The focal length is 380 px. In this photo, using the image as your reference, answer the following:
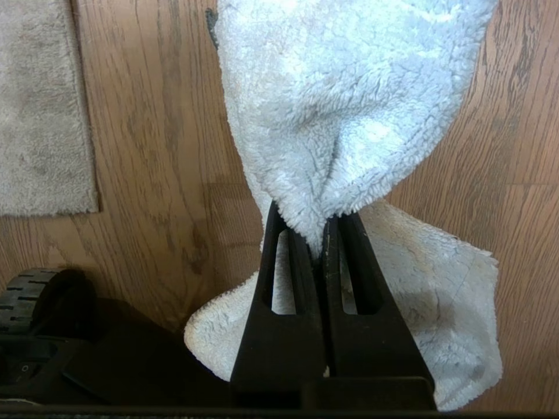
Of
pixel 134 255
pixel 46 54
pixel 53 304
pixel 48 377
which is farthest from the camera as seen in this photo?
pixel 134 255

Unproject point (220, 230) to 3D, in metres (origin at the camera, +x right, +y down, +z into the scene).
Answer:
(-0.082, 0.027, 0.510)

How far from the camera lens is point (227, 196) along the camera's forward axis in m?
0.492

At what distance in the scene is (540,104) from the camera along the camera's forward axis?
1.442 feet

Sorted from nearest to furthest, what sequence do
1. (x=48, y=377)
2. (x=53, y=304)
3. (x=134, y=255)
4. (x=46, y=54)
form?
(x=48, y=377) < (x=46, y=54) < (x=53, y=304) < (x=134, y=255)

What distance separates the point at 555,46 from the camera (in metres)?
0.417

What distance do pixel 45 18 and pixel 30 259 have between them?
0.330 metres

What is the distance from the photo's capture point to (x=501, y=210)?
488mm

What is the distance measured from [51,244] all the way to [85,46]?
277 millimetres

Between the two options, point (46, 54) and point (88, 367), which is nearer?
point (88, 367)

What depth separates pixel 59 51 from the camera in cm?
42.3

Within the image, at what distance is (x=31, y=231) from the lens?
0.520 meters

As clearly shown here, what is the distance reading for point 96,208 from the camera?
19.51 inches

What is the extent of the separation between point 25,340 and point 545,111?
24.92 inches

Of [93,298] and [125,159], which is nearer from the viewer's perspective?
[125,159]

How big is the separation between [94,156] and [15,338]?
9.00 inches

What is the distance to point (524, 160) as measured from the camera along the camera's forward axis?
464 mm

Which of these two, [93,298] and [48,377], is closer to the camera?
[48,377]

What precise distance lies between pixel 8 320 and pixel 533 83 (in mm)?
667

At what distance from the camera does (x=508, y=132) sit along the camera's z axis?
0.452 metres

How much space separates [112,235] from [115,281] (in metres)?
0.074

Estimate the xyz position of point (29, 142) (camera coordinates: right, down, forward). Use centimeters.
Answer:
(-30.5, -8.2, 44.9)

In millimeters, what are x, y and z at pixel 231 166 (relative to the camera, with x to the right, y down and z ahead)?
(-63, -56, 478)
